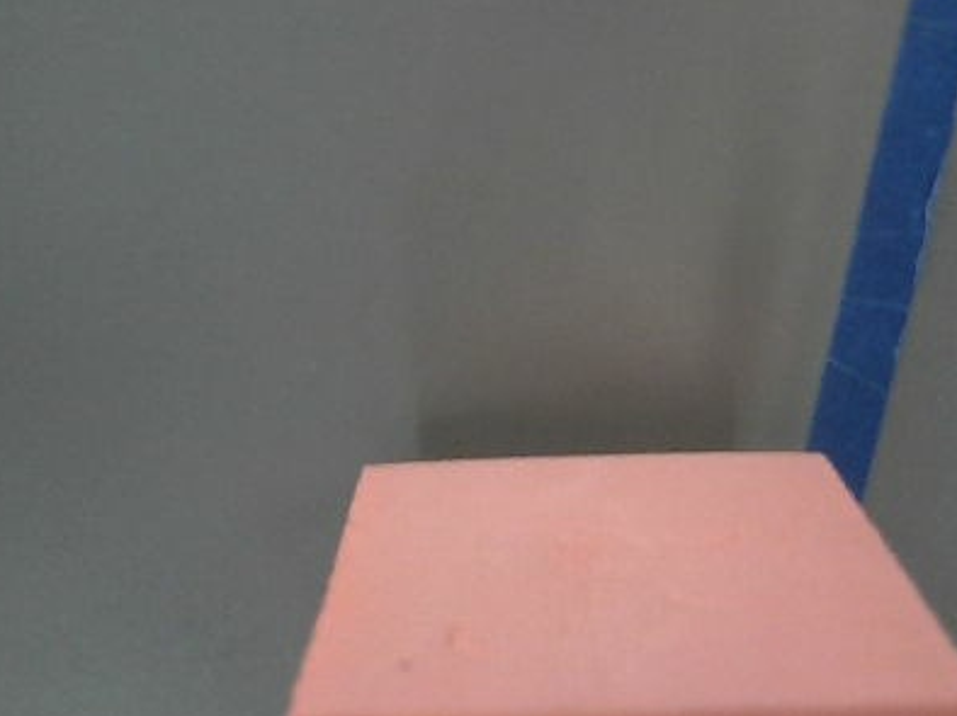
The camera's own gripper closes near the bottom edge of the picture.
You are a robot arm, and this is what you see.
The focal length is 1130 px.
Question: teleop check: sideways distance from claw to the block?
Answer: right 0.2 cm

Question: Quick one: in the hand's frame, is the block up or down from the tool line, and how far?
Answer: up 3.0 cm

